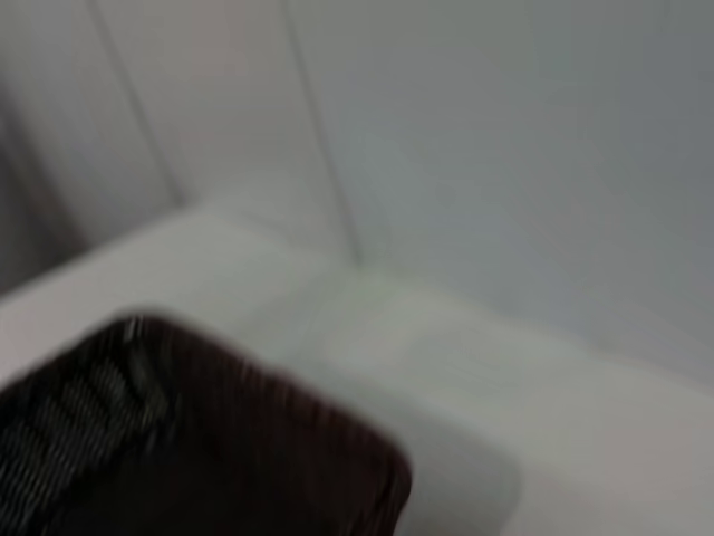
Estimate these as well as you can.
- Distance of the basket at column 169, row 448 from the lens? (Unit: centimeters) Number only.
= 57.0
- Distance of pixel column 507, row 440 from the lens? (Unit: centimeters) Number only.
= 52.4
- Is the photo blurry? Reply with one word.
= Yes
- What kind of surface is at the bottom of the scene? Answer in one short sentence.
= It is a plain, pale, whitish surface.
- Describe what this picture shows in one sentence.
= A blurry view of a dark, open basket with rounded corners on a pale surface, with light-coloured panels behind it.
